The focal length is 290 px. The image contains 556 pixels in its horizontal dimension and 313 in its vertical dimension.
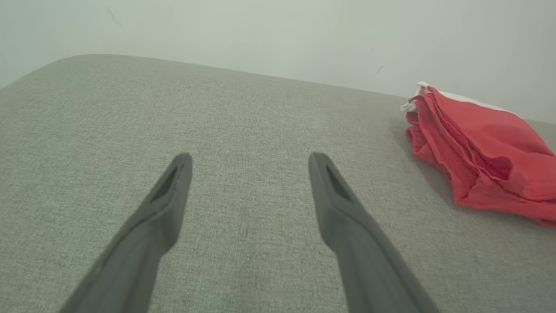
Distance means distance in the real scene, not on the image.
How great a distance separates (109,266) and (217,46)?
24.50 inches

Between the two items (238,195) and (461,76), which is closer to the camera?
(238,195)

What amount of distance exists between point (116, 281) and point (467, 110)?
1.218ft

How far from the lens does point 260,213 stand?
0.743 ft

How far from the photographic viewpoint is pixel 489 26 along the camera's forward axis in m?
0.623

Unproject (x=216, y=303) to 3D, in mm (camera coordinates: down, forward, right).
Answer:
(90, 174, -38)

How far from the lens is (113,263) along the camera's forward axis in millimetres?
63

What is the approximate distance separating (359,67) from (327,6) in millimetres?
150

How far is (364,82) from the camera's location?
2.234 ft

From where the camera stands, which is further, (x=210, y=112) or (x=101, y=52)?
(x=101, y=52)

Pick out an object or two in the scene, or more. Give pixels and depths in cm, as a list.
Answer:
- garment (499,159): 25.7 cm

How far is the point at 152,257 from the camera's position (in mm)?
73

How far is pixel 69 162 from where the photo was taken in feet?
0.752

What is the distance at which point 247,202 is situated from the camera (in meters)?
0.231

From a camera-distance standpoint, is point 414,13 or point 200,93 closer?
point 200,93

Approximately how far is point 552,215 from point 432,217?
0.098 meters

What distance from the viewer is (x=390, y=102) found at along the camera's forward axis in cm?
45.7

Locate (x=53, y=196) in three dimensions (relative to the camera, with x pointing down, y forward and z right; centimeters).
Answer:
(3.1, 20.2, -17.0)
